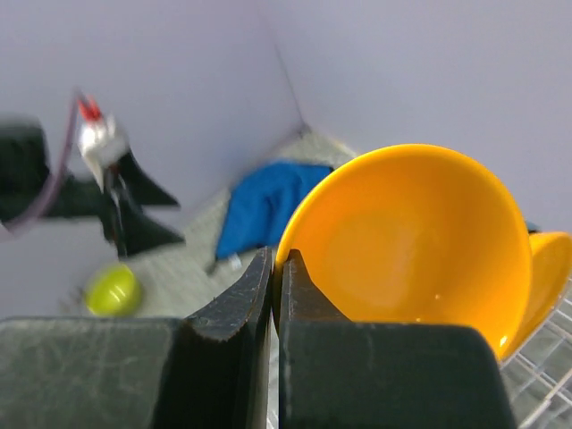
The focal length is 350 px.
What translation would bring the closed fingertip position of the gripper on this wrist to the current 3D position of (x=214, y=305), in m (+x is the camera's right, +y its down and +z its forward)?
(-0.014, 0.005, -0.062)

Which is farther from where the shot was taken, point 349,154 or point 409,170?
point 349,154

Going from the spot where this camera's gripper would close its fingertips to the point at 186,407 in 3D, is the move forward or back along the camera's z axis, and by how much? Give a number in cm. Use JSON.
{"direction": "back", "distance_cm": 11.2}

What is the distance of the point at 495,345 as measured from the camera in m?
0.151

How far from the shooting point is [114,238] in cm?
43.4

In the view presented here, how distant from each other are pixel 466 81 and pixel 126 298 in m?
0.710

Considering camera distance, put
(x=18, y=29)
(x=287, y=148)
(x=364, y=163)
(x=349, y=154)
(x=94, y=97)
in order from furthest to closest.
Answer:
1. (x=287, y=148)
2. (x=349, y=154)
3. (x=94, y=97)
4. (x=18, y=29)
5. (x=364, y=163)

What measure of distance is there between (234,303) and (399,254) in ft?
0.365

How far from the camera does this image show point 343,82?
67.2 cm

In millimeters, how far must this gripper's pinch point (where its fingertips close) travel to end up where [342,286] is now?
45

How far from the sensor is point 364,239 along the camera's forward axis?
6.77 inches

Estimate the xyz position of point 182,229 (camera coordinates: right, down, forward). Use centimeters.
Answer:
(-27.2, 4.1, 86.6)

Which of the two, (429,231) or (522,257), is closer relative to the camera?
(522,257)

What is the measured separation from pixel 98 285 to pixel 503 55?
81.2cm

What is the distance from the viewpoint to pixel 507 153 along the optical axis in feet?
1.493

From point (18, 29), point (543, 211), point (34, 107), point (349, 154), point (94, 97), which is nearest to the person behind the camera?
point (543, 211)

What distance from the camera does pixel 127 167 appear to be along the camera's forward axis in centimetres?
48.6

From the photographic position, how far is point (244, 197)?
2.765ft

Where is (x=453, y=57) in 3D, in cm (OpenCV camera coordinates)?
(19.8, -19.1, 42.8)

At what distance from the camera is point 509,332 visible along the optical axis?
0.149 metres

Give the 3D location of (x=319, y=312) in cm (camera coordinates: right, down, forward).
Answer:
(0.6, 2.3, 8.1)

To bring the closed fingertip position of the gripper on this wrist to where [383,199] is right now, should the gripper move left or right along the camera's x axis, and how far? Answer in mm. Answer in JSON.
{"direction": "right", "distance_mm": 48}

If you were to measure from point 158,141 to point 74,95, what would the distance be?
178mm

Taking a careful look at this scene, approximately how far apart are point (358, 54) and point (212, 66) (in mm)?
333

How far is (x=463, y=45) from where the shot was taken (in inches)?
15.99

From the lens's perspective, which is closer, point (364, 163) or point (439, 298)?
point (364, 163)

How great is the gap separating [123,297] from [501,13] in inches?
29.98
